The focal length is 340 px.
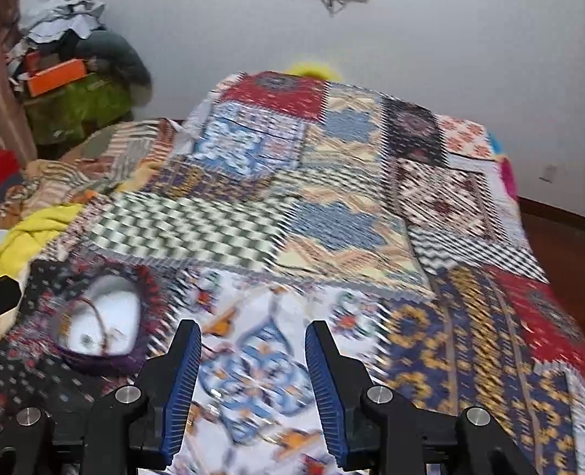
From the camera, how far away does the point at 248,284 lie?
0.318 meters

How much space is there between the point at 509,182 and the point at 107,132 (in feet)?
4.226

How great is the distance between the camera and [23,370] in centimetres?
23.6

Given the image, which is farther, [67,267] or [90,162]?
[90,162]

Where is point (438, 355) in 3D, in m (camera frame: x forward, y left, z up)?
(0.250, -0.124, -0.096)

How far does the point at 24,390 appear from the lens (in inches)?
8.51

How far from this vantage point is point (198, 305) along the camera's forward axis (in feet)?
1.024

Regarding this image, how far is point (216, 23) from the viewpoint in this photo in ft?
4.336

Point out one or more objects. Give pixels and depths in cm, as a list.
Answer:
- bedspread (314, 237): 39.1 cm

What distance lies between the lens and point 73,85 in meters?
1.204

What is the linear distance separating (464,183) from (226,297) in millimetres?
555

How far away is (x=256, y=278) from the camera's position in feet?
1.063

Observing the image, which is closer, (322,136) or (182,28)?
(322,136)

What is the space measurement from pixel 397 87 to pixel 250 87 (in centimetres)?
89.1

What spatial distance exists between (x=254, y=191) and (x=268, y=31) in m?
1.145

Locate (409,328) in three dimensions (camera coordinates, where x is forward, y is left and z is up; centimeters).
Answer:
(28.8, -10.8, -8.1)

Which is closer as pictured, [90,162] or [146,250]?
[146,250]

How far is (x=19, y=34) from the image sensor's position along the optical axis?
124.6 cm
